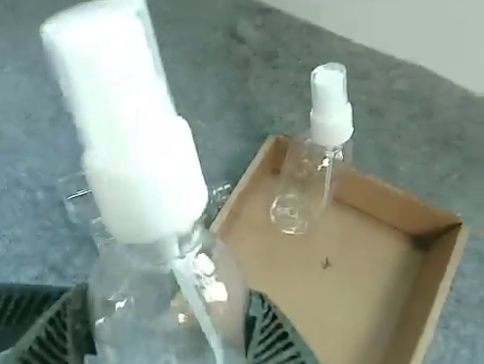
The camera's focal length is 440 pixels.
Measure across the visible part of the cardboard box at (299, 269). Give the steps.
True size: about 15.1 cm
Edge pixels: (213, 230), (433, 331)
Apparent size = sqrt((433 - 213)^2 + (331 - 230)^2) = 242 px
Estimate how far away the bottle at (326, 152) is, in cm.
27.7
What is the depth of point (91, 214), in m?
0.360
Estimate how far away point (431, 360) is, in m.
0.306
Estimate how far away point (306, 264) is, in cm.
33.6
